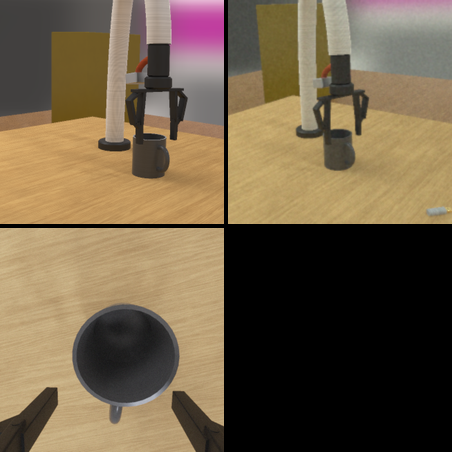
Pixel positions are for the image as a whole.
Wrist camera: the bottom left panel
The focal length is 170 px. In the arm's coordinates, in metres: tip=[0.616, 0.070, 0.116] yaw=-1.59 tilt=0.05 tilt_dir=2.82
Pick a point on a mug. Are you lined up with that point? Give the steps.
Mug: pixel (125, 356)
Spot straight below the gripper: (116, 361)
Offset right in the picture ≈ 0.011 m
Offset up in the picture ≈ 0.006 m
Picture right, in the arm's axes = (cos(yaw), sin(yaw)) = (cos(-1.59), sin(-1.59)) = (-0.019, -1.000)
Picture up, in the arm's axes = (-sin(yaw), cos(yaw)) = (1.000, -0.019)
Move = offset right * picture right + offset up * picture up = 0.011 * (-0.019, -1.000) + 0.006 * (1.000, -0.019) = (0.006, -0.011) m
Target = tip + move = (0.616, 0.070) + (0.006, -0.011) = (0.622, 0.059) m
Length of the move = sqrt(0.006^2 + (-0.011)^2) = 0.013 m
Lined up (within 0.02 m)? 0.013 < 0.02, so yes
